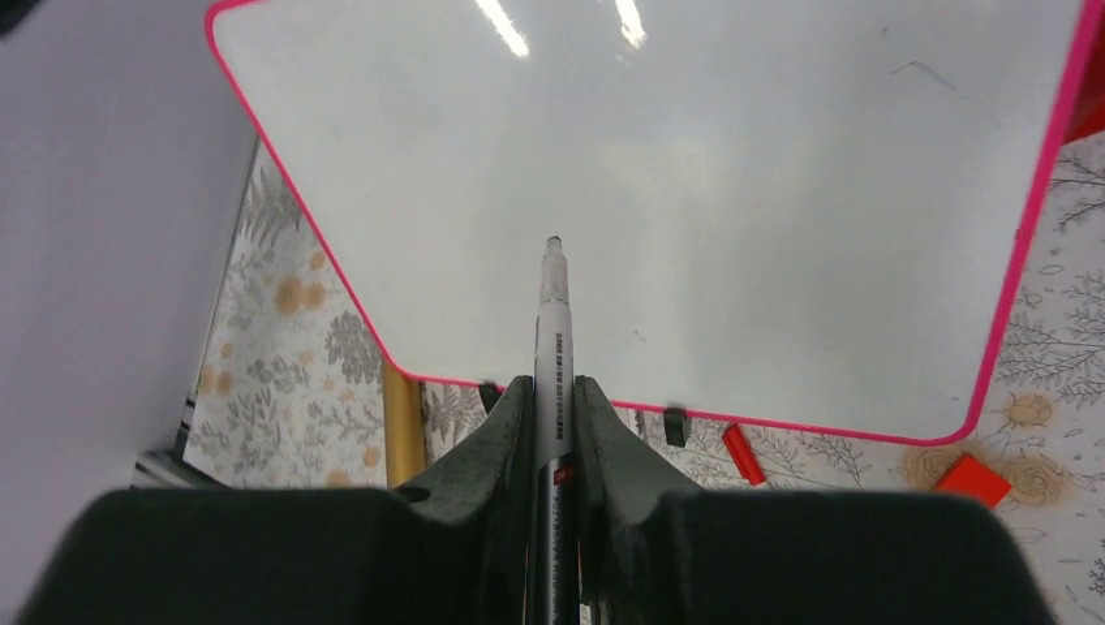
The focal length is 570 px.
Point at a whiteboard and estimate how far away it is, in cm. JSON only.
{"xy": [769, 155], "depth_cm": 25.6}
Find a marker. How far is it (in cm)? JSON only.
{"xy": [554, 563], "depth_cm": 10.0}
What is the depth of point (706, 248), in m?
0.300
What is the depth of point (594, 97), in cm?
26.8
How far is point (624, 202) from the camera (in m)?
0.301
